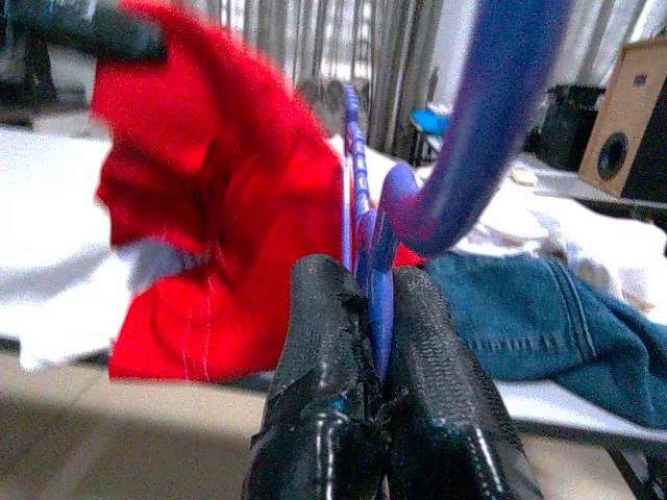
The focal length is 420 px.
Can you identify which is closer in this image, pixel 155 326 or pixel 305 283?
pixel 305 283

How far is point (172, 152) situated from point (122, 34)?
76 mm

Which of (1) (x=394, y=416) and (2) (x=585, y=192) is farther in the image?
(2) (x=585, y=192)

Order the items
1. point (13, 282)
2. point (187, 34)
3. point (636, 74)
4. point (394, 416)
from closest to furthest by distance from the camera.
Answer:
point (394, 416) → point (187, 34) → point (13, 282) → point (636, 74)

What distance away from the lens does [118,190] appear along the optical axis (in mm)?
298

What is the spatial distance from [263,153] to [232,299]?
114 millimetres

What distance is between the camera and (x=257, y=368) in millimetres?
293

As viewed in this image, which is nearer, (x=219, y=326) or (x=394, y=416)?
(x=394, y=416)

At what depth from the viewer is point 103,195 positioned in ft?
1.00

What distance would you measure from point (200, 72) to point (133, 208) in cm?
11.1

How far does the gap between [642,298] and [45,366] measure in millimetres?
475

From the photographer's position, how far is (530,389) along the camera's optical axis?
314 mm

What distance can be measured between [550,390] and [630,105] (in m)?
0.88

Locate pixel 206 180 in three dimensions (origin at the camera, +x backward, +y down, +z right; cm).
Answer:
(-30.0, -4.9, -9.1)

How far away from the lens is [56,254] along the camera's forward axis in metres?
0.41

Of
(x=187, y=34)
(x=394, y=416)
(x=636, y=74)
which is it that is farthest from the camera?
(x=636, y=74)

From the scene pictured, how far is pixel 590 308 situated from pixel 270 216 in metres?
0.23

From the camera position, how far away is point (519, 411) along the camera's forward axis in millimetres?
294

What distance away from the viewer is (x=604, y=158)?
0.98 m

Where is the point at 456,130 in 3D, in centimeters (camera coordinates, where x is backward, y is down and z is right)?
(-4.4, -1.2, 1.3)

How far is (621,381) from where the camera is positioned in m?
0.29

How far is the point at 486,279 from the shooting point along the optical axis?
334mm

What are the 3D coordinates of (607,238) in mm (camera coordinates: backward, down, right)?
(-350, -10, 227)
